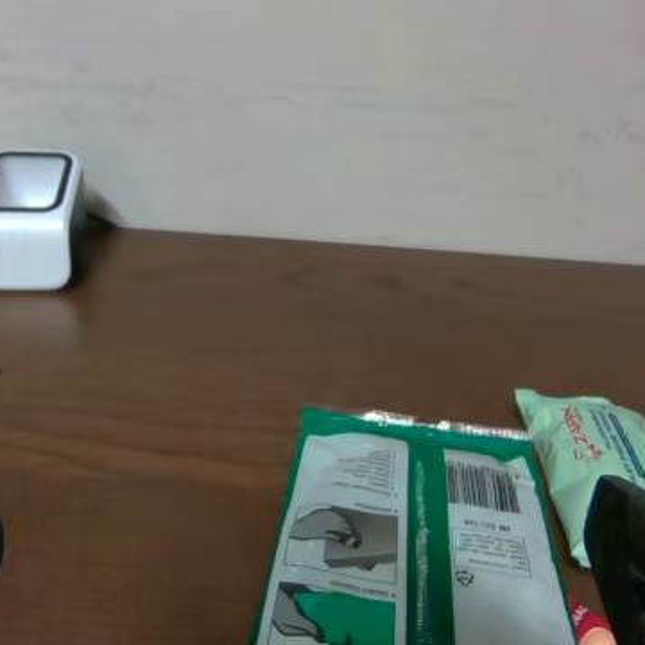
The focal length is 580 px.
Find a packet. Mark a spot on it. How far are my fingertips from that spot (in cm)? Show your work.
Where the fingertips would meet: at (281, 533), depth ≈ 9.5 cm
Packet: at (414, 558), depth ≈ 26.8 cm
Ahead = object depth - fingertip depth = 26.8 - 9.5 = 17.3 cm
Right of the fingertips ≈ 6.1 cm
Down from the fingertips ≈ 7.5 cm
Total distance = sqrt(ahead^2 + right^2 + down^2) = sqrt(17.3^2 + 6.1^2 + 7.5^2) = 19.8 cm
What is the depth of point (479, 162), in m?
0.575
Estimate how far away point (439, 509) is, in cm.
29.3
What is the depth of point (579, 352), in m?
0.467
